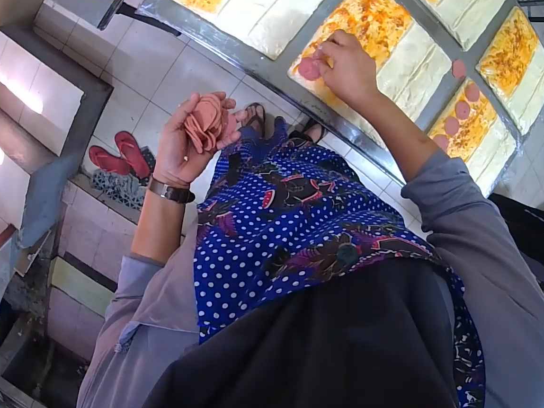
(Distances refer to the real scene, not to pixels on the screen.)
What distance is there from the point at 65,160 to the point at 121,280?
1039 millimetres

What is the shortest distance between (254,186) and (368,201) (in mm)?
140

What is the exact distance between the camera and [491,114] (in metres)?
0.495

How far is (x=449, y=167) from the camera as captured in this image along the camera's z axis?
1.050 feet

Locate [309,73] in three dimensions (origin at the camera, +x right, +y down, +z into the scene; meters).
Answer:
(0.059, -0.218, 0.450)

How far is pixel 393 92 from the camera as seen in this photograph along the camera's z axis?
47.4 centimetres

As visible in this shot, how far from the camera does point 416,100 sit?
0.480m

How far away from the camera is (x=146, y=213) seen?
370mm

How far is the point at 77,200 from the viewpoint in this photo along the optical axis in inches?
47.39

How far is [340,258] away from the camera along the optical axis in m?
0.191

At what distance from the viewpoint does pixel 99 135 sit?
1212 mm

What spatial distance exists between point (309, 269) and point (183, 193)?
0.248 metres

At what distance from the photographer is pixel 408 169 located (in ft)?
1.199

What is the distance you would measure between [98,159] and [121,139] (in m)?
0.189

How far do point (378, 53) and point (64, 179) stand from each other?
4.624 ft

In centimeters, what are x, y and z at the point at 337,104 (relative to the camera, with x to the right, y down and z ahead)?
(11.4, -17.8, 48.8)

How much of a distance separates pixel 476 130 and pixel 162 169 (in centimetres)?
62.8

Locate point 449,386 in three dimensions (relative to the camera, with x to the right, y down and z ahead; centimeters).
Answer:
(9.9, 10.6, 11.8)
